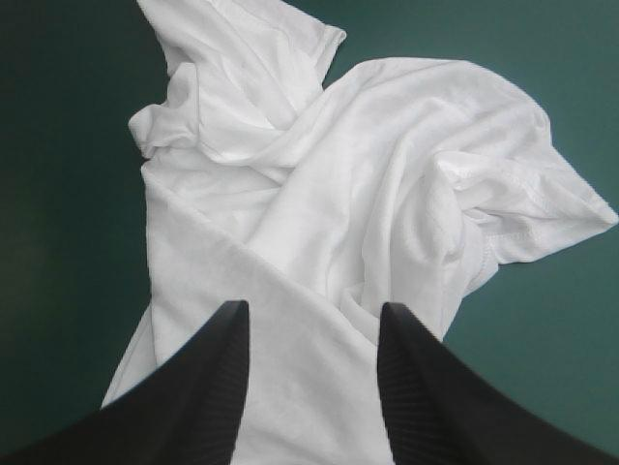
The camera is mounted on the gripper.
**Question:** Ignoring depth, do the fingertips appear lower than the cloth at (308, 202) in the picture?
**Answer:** yes

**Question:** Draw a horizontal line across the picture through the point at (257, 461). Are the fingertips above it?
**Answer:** yes

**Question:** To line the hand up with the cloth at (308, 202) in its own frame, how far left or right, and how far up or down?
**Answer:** left: 0.2 centimeters / down: 3.3 centimeters

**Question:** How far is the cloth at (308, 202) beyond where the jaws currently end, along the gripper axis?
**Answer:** roughly 19.1 centimeters

